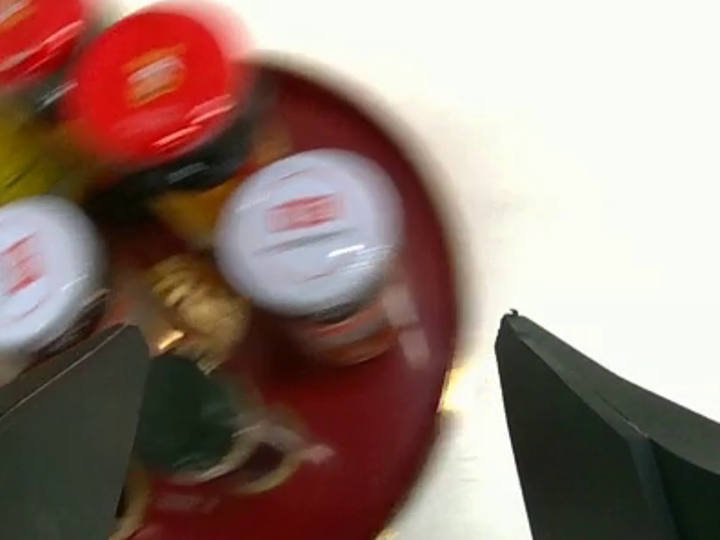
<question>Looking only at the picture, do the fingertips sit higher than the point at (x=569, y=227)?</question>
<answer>no</answer>
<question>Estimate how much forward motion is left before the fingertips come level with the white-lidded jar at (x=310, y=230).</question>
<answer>9.2 centimeters</answer>
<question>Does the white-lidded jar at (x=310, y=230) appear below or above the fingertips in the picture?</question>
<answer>above</answer>
